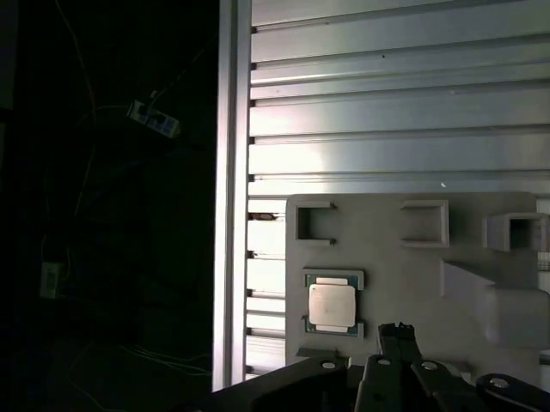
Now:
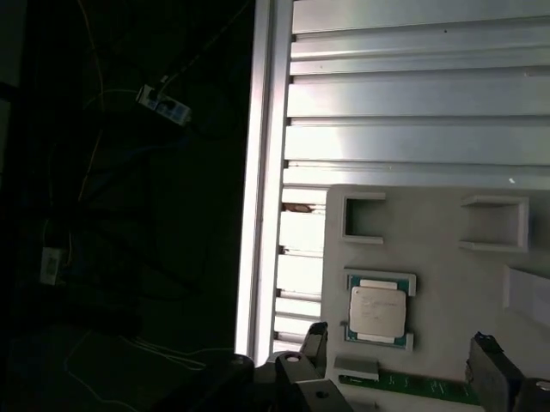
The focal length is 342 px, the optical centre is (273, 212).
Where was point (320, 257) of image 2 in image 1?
[283, 260]
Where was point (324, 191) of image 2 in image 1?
[284, 201]
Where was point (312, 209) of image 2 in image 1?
[275, 217]
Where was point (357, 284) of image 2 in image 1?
[314, 282]
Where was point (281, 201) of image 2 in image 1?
[247, 211]
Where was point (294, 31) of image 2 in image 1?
[253, 60]
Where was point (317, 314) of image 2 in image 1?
[283, 310]
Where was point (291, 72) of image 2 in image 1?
[252, 97]
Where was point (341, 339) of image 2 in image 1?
[303, 331]
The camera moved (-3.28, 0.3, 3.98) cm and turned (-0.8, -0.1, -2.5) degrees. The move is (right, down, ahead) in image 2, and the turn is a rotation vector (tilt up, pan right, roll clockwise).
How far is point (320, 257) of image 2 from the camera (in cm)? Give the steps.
Match in image 1: (283, 260)
Lens distortion: small
Corrected for the turn = (283, 260) rotated by (0.8, 0.1, 2.5) degrees = (282, 256)
Parallax in x = 282 - 320 = -38 px
Pixels from centre = 282 - 273 = 9 px
Depth = (focal length · move right - pixels from centre · move ahead) / parallax = (342 · (-3.28) - 9 · 3.98) / (-38) = (-1121.76 - 35.82) / (-38) = -1157.58 / (-38) = 30.5 cm
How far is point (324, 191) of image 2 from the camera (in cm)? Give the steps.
Match in image 1: (284, 201)
Lens distortion: small
Corrected for the turn = (284, 201) rotated by (0.8, 0.1, 2.5) degrees = (285, 197)
Parallax in x = 285 - 324 = -39 px
Pixels from centre = 285 - 273 = 12 px
Depth = (focal length · move right - pixels from centre · move ahead) / parallax = (342 · (-3.28) - 12 · 3.98) / (-39) = (-1121.76 - 47.76) / (-39) = -1169.52 / (-39) = 30.0 cm
